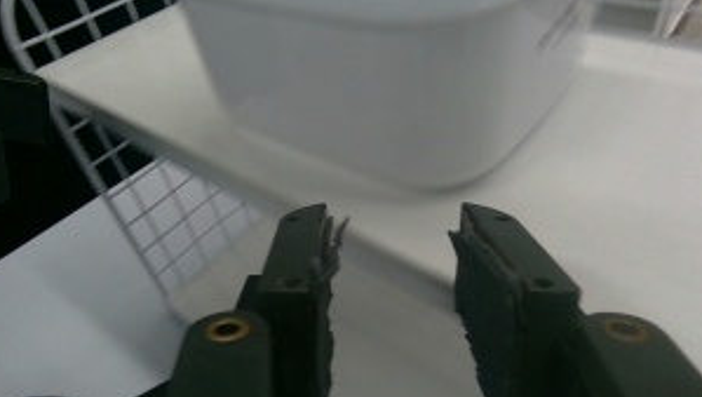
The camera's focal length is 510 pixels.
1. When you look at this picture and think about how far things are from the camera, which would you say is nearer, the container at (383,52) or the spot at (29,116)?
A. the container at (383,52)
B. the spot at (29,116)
A
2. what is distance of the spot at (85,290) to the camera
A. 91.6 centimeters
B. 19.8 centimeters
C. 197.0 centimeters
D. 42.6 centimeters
D
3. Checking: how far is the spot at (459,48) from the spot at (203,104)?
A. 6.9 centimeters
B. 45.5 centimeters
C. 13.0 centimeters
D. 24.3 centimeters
C
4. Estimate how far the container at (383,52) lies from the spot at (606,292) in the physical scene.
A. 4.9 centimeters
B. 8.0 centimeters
B
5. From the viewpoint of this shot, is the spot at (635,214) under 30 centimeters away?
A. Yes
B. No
A
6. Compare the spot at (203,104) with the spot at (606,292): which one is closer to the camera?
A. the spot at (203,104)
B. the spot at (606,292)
B
